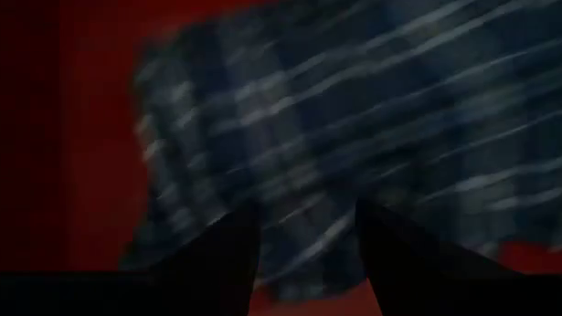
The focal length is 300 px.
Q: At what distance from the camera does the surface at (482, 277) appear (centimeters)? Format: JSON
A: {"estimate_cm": 5.4}
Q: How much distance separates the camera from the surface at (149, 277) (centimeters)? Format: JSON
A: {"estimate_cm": 3.6}
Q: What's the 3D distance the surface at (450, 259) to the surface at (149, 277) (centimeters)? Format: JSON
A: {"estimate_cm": 6.0}
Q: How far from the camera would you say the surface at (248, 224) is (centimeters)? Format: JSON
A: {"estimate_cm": 8.6}
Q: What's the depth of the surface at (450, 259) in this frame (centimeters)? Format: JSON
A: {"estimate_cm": 6.3}
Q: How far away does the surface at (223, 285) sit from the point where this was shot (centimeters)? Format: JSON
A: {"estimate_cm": 6.4}
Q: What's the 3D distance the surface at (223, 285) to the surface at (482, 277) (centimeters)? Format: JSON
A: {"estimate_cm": 5.1}
